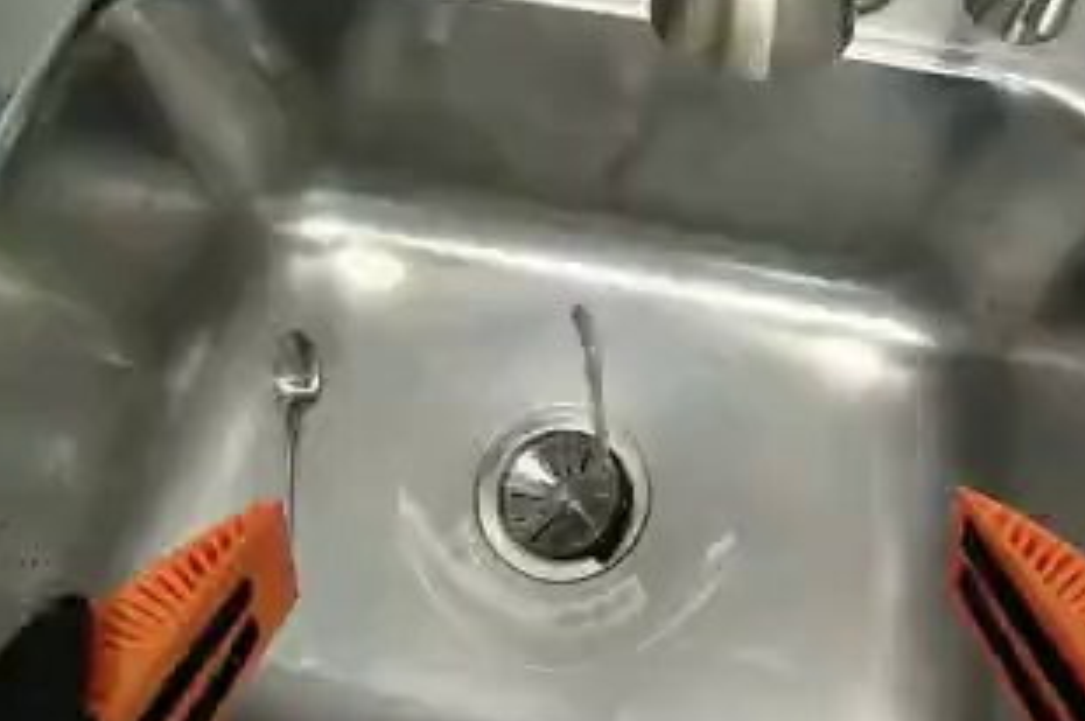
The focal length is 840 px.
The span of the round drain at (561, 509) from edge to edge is 11.1 cm.
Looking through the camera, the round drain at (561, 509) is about 54.8 cm away.
